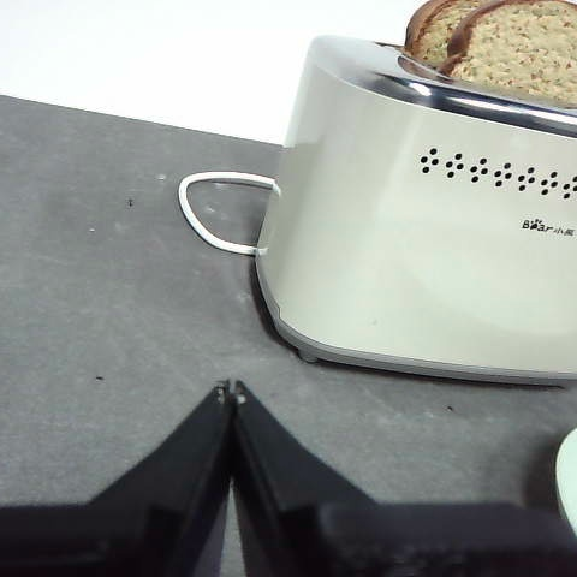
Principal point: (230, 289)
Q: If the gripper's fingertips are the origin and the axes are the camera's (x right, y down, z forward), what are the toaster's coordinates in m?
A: [0.110, -0.056, 0.163]
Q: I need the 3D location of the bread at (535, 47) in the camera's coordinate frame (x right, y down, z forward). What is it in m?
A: [0.189, -0.150, 0.339]
